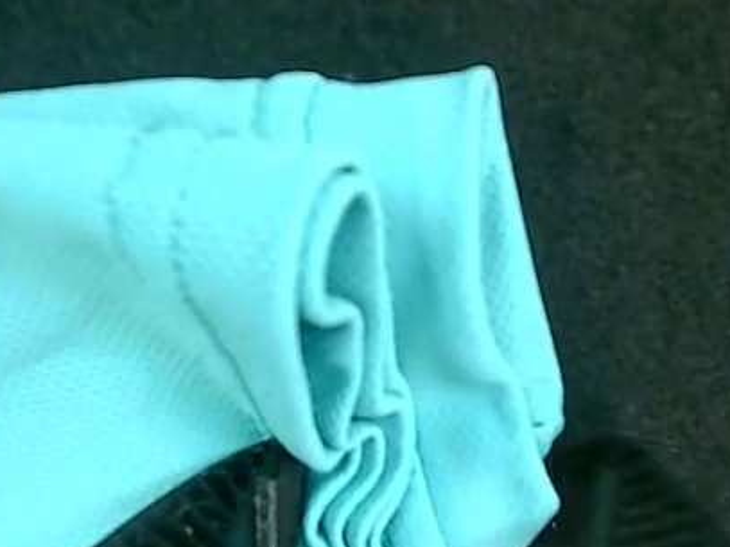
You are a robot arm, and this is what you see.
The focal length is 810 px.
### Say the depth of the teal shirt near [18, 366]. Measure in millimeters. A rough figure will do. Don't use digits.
One hundred nine millimetres.

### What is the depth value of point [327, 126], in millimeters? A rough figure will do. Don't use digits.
One hundred nine millimetres.

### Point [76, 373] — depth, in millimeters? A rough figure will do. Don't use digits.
One hundred ten millimetres.

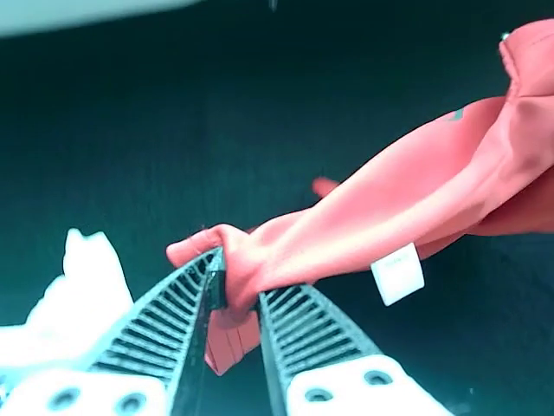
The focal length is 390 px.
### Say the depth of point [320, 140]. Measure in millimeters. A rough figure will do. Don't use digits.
Three hundred seventy-nine millimetres.

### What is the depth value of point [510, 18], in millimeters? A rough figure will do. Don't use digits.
Three hundred ninety-two millimetres.

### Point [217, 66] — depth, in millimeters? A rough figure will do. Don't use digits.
Four hundred twenty-nine millimetres.

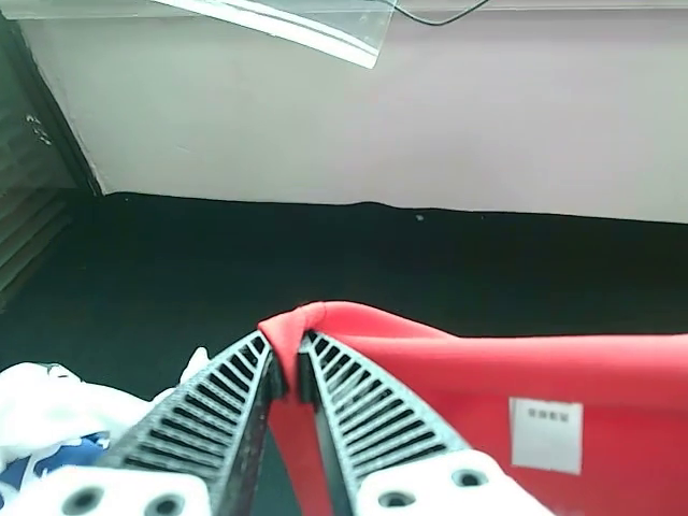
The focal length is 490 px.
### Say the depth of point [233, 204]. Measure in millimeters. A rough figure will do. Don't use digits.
Seven hundred five millimetres.

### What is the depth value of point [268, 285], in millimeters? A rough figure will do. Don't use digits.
Five hundred seventy-four millimetres.

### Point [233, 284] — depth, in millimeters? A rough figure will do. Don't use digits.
Five hundred eighty-one millimetres.

